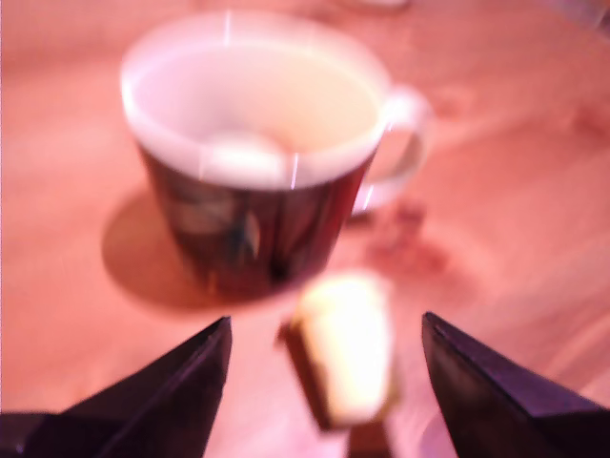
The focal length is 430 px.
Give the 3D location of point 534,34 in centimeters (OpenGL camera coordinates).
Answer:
(20.0, 16.9, -37.7)

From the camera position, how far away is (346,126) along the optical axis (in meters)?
0.158

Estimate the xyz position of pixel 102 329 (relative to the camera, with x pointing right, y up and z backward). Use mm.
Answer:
(-73, -37, -158)

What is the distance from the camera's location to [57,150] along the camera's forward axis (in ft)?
0.706

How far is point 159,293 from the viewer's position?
170 millimetres

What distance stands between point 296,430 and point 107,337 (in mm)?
75

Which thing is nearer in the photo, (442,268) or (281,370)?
(281,370)

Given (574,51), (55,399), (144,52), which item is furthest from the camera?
(574,51)

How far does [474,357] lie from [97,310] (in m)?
0.132

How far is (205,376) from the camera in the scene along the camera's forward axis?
11.0cm

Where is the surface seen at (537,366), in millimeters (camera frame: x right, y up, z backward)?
(91, -54, -171)

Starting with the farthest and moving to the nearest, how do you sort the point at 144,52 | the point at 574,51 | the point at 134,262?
the point at 574,51 > the point at 144,52 > the point at 134,262

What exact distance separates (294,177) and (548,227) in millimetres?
169

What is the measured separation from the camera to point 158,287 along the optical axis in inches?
6.78

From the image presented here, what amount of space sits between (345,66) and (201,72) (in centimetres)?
5.2

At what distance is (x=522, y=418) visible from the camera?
0.078 meters

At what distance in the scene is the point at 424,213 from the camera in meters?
0.218

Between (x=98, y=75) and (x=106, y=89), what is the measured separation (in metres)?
0.015

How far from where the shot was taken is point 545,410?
0.077 meters

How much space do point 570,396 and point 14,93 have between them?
0.283 m

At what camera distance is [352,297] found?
0.142m

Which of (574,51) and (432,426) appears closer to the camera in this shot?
(432,426)

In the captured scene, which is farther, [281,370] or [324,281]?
[324,281]
